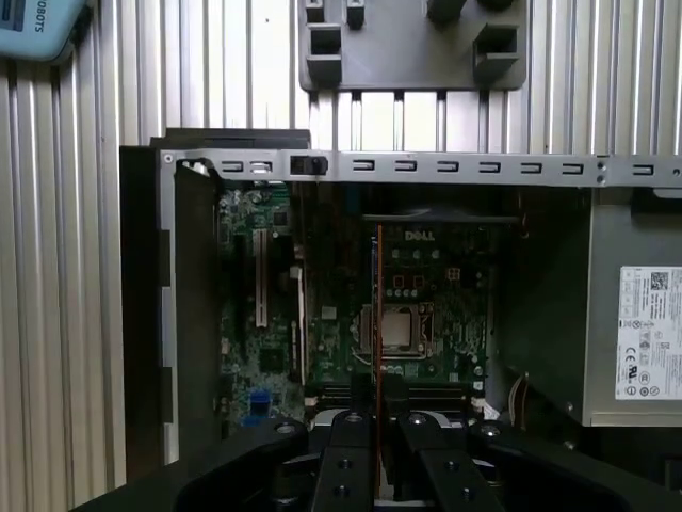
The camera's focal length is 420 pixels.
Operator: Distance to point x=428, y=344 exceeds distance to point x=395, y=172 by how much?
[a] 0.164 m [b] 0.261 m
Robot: [a] 0.164 m
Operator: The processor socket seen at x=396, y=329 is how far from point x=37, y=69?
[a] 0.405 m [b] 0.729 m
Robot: [a] 0.405 m
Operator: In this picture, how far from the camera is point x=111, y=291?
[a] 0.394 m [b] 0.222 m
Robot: [a] 0.394 m
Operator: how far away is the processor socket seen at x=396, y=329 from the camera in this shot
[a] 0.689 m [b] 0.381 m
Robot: [b] 0.381 m
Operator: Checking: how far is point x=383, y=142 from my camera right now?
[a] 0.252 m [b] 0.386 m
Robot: [b] 0.386 m
